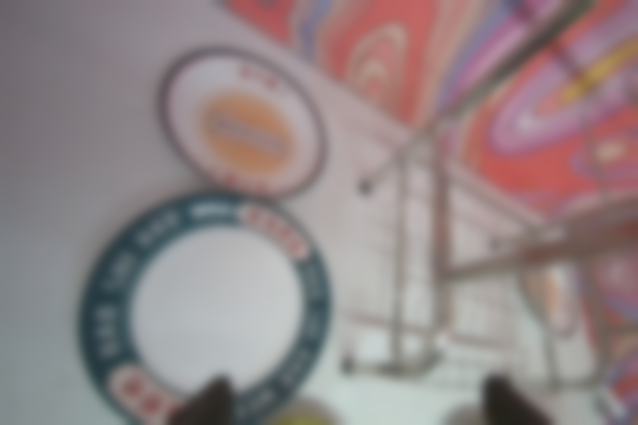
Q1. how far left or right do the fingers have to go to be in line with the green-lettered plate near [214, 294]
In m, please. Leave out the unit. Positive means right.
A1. -0.134

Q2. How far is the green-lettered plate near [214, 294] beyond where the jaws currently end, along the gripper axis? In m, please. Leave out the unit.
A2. 0.149

